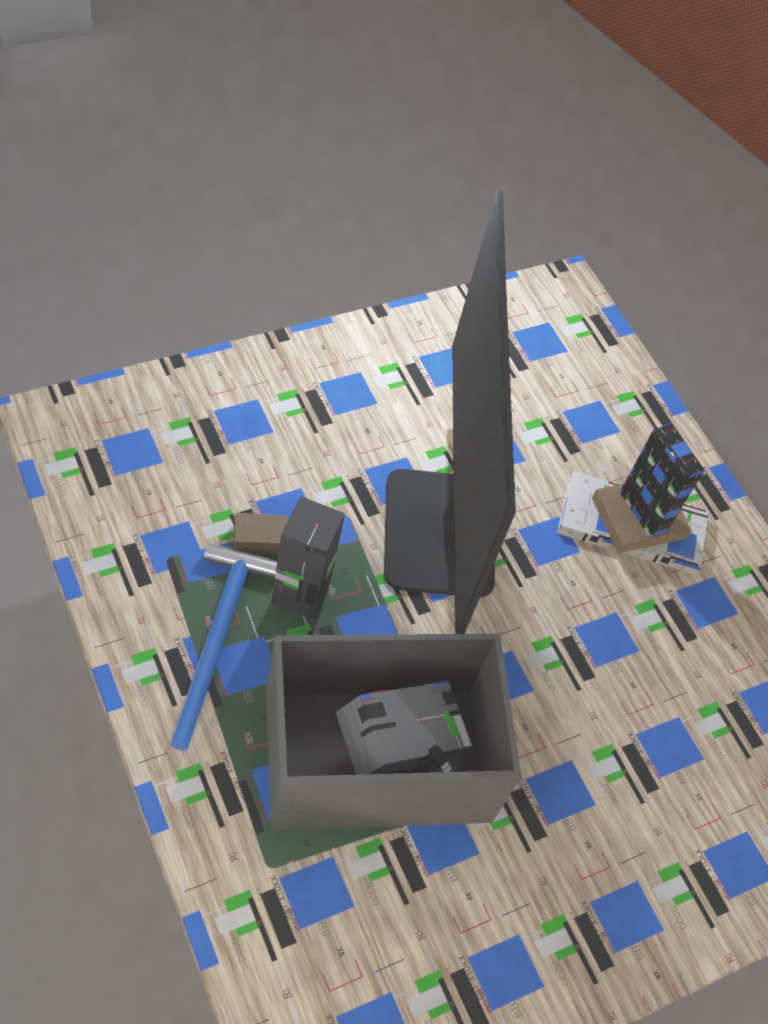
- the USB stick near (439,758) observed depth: 1.62 metres.
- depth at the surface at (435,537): 1.94 metres.
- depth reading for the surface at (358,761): 1.61 metres.
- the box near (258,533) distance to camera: 1.87 metres.
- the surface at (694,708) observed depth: 1.85 metres.
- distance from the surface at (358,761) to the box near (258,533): 0.41 metres.
